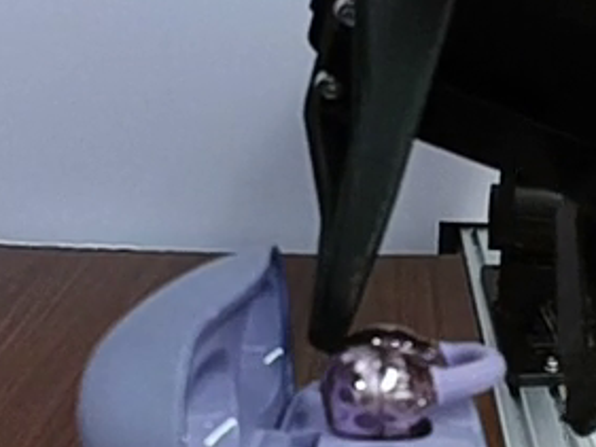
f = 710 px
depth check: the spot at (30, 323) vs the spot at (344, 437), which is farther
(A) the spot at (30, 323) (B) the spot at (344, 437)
(A)
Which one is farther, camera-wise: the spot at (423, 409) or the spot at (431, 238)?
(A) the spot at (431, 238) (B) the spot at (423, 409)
(A)
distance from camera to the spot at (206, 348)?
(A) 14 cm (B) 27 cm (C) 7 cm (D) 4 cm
(C)
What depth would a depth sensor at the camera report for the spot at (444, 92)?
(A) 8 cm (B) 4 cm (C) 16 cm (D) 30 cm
(C)
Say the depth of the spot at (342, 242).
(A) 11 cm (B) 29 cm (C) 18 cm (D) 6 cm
(A)
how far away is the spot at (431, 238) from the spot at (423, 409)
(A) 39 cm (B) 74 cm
(B)
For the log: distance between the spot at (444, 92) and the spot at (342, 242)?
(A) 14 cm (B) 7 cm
(B)
